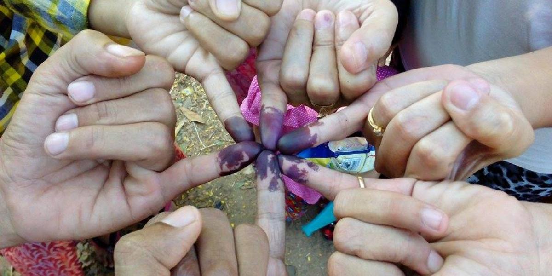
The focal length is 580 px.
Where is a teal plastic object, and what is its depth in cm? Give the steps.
Location: (320, 220)
Edges: (304, 233), (333, 209)
Size in the image = √((333 - 304)² + (233 - 209)²) = 38 px
Real size ≈ 4.3 cm
Distance from the camera = focal length × real size / size in the image = 580 × 4.3 / 38 = 65.6 cm
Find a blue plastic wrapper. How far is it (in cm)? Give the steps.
Location: (343, 155)
Edges: (297, 154), (375, 156)
Size in the image = √((375 - 297)² + (156 - 154)²) = 78 px
Real size ≈ 7.8 cm
Distance from the camera = focal length × real size / size in the image = 580 × 7.8 / 78 = 58.0 cm
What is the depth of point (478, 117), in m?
0.388
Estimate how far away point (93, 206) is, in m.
0.451
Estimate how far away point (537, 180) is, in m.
0.524
